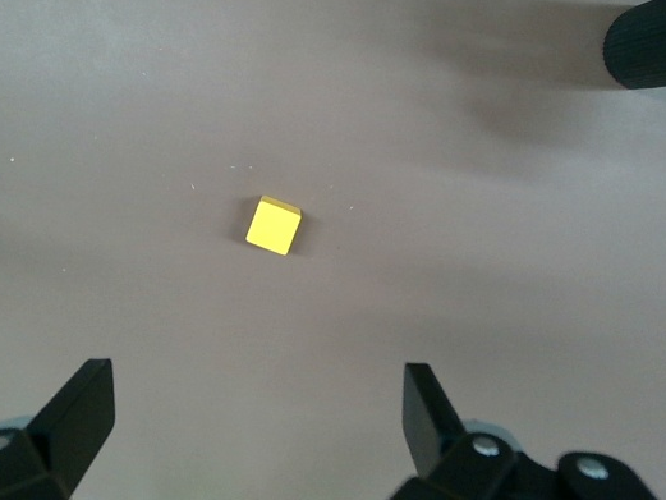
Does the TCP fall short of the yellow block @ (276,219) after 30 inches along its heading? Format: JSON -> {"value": false}
